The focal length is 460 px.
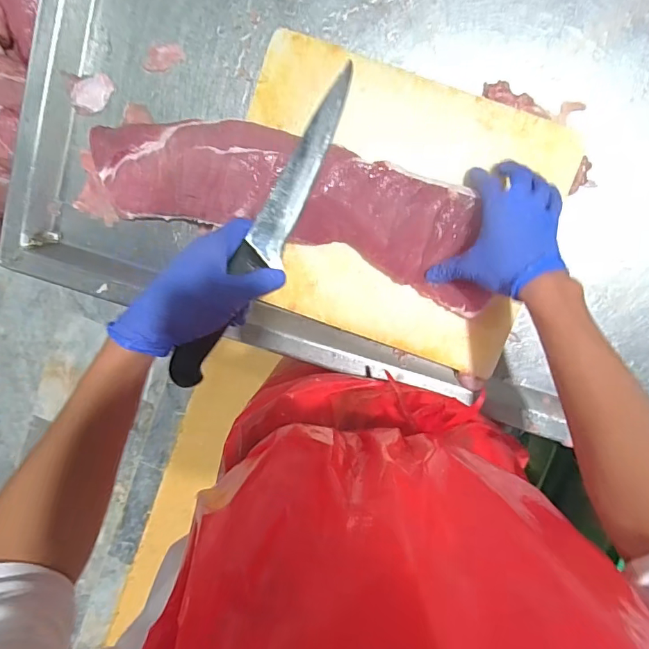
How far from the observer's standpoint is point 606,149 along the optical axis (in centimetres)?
54.0

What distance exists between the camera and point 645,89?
0.53 m

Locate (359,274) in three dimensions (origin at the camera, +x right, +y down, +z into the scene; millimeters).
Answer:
(42, -60, 556)

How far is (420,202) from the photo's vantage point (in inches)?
20.05

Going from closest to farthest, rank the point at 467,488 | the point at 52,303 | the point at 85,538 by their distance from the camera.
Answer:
the point at 467,488 < the point at 85,538 < the point at 52,303

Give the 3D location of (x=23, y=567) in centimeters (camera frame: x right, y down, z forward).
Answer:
(-21.5, 17.4, 32.9)

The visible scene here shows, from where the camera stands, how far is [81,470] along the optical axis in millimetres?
351

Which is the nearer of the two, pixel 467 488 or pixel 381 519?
pixel 381 519

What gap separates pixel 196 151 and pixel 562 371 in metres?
0.43

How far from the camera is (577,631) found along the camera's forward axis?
212mm

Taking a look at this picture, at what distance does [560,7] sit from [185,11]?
0.44m

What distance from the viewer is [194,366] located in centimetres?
40.3

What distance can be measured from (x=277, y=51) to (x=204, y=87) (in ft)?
0.33

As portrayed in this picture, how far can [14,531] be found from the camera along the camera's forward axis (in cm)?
33.4

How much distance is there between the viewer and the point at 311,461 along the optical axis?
26.7 cm

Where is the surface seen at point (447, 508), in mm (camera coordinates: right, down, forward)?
(70, 105, 262)

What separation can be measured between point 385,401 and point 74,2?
585 mm

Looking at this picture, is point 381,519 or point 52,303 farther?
point 52,303

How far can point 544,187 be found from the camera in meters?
0.48

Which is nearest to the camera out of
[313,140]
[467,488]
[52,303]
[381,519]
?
[381,519]

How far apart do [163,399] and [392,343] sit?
1.21 metres

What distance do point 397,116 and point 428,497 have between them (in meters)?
0.44

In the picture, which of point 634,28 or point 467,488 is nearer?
point 467,488
